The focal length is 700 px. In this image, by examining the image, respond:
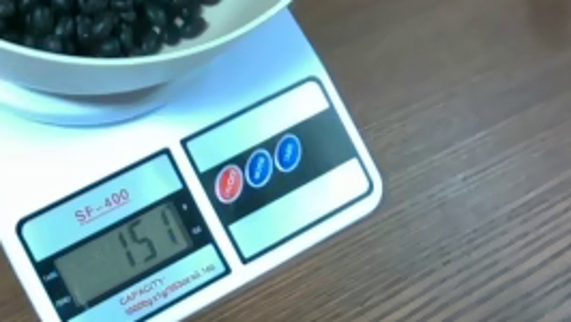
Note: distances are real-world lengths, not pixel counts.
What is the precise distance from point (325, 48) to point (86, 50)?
0.433 ft

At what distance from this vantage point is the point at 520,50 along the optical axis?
376 millimetres

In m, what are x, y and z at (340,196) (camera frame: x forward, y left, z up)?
(0.299, -0.021, -0.015)

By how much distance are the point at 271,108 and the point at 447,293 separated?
0.374 ft

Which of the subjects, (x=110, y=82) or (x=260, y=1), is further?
(x=260, y=1)

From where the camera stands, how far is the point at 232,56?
29.2 cm

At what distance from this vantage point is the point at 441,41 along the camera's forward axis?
1.186 feet

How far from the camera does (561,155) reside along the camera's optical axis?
0.366 meters

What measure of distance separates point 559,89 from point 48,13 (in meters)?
0.256

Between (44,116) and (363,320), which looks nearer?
(44,116)

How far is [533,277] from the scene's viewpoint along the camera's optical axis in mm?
340

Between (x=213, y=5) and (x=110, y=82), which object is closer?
(x=110, y=82)

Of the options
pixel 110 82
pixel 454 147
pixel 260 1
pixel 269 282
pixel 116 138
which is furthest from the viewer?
pixel 454 147

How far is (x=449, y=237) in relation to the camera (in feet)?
1.088

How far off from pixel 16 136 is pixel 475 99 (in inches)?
8.54

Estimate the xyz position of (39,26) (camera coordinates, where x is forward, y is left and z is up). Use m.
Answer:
(0.228, 0.083, 0.046)

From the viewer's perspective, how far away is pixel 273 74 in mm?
298

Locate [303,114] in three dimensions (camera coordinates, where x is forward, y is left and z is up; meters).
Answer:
(0.299, -0.006, 0.019)

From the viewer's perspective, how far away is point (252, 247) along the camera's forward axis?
0.280 m

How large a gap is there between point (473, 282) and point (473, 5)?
138 millimetres

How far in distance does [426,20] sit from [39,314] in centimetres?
23.1

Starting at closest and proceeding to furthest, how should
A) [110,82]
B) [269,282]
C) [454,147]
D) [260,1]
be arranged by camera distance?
1. [110,82]
2. [260,1]
3. [269,282]
4. [454,147]

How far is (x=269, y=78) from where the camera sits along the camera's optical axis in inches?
11.67
